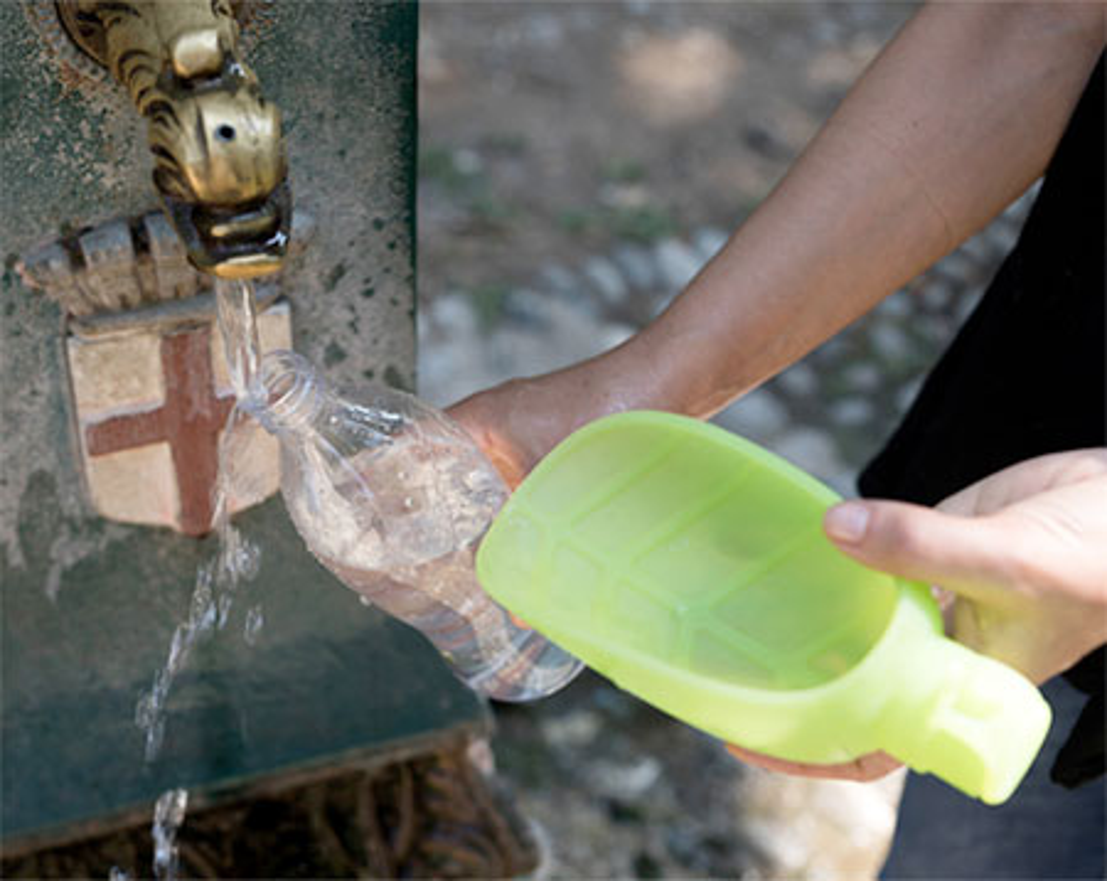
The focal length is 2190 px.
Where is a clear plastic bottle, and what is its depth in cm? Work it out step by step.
Location: (402, 520)
Opposite edges: (271, 353), (542, 695)
Span in pixels = √((542 − 271)² + (695 − 353)²) = 436 px
Physical span ≈ 18.0 cm
Depth = focal length × physical span ÷ span in pixels = 2190 × 18.0 ÷ 436 = 90.4 cm
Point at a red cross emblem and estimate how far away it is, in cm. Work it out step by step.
Location: (163, 422)
Opposite edges: (156, 522), (170, 326)
Span in pixels = √((170 − 156)² + (522 − 326)²) = 196 px
Physical span ≈ 8.0 cm
Depth = focal length × physical span ÷ span in pixels = 2190 × 8.0 ÷ 196 = 89.4 cm
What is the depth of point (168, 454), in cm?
89.9
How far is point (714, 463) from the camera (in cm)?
76.2
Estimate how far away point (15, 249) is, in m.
0.83
